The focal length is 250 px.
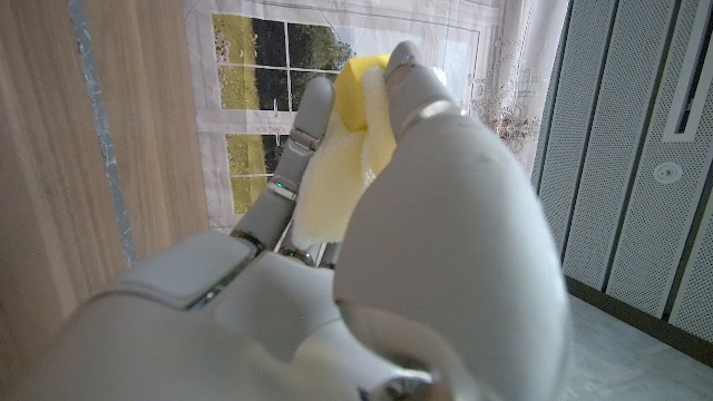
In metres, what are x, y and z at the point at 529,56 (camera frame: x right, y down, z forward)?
(0.415, -0.348, 0.610)

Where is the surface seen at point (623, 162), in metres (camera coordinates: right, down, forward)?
(1.104, -0.184, 1.043)

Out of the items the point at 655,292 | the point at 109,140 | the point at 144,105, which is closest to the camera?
the point at 109,140

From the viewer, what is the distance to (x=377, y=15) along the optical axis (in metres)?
0.496

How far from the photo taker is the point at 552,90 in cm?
128.2

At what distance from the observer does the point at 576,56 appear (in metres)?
1.169

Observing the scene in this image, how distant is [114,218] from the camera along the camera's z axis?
9.31 inches

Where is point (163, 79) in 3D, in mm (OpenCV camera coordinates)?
(-274, -166, 343)

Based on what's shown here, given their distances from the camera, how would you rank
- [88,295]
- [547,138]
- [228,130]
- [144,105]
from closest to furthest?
1. [88,295]
2. [144,105]
3. [228,130]
4. [547,138]

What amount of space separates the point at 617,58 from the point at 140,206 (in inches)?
64.04

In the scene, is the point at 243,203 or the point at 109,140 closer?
the point at 109,140

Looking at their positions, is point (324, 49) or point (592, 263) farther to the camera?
point (592, 263)

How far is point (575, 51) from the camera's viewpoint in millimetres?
1171

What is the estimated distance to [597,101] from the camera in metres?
1.109

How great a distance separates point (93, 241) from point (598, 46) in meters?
1.692

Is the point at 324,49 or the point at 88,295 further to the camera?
the point at 324,49

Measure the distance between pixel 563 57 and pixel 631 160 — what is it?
0.561m

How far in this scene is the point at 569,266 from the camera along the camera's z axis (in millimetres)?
1273

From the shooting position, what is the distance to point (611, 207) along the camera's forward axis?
1092mm

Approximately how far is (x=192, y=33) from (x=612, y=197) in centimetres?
155.8

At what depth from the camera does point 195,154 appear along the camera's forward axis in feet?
1.463

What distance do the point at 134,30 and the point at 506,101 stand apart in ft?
2.338

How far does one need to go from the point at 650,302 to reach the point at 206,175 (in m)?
1.621
